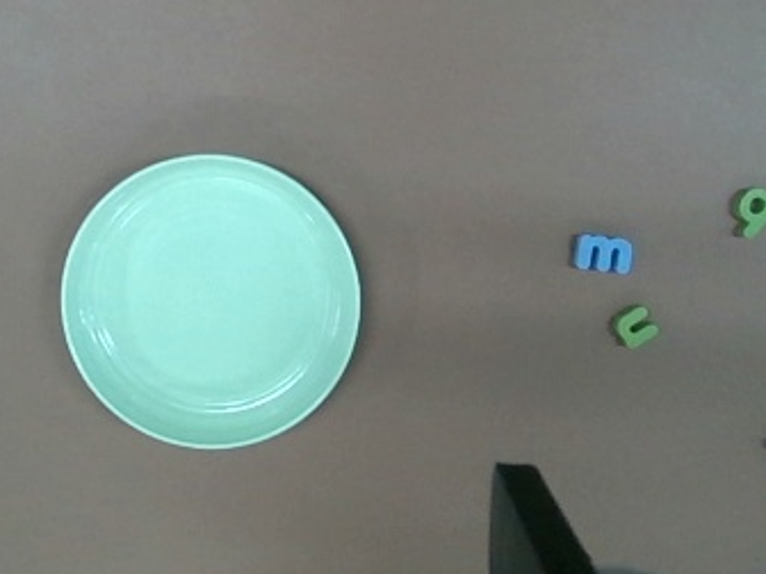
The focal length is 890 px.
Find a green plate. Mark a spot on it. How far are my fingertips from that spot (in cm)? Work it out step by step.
Where the fingertips would meet: at (229, 514), depth ≈ 16.4 cm
Green plate: at (213, 299), depth ≈ 60.9 cm
Ahead = object depth - fingertip depth = 60.9 - 16.4 = 44.5 cm
Right of the fingertips ≈ -3.9 cm
Down from the fingertips ≈ 2.0 cm
Distance = sqrt(ahead^2 + right^2 + down^2) = sqrt(44.5^2 + (-3.9)^2 + 2.0^2) = 44.7 cm
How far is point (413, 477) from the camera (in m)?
0.621
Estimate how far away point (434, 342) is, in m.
0.614
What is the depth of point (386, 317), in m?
0.613
